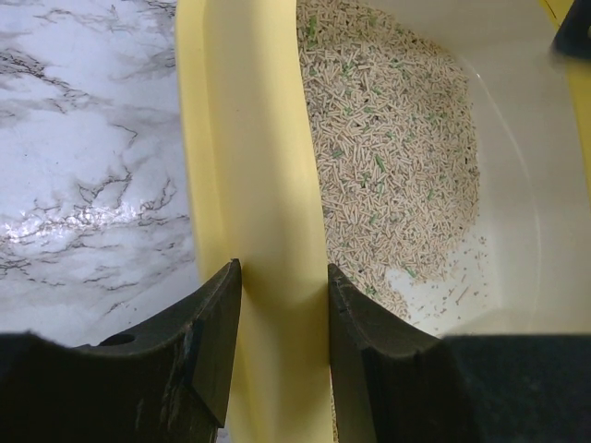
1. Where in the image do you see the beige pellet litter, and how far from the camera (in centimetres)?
<388, 157>, 27.2 cm
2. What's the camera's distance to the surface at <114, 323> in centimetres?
22.0 cm
